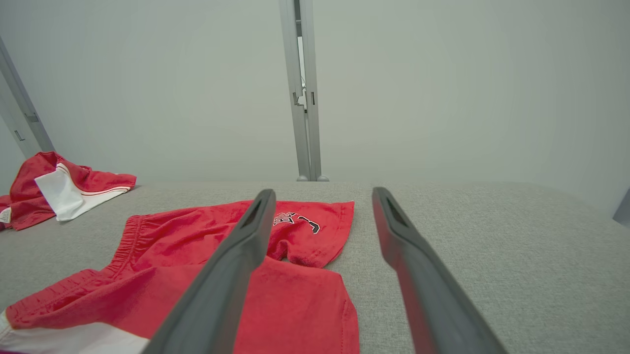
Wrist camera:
Estimate how far from the lens the spot at pixel (586, 240) is.
290mm
Judging from the image, how far is the spot at pixel (586, 240) from the spot at pixel (101, 130)?
1251mm
Could you estimate how far the spot at pixel (518, 228) is from the camera?
316mm
how far away is the spot at pixel (173, 235) from the camera in this shot
302mm
The spot at pixel (348, 241) and the spot at pixel (433, 209): how much farther off is the second one?
57mm
Estimate how far the spot at pixel (518, 228) lies from the spot at pixel (433, 209) in the physical scene.
106mm
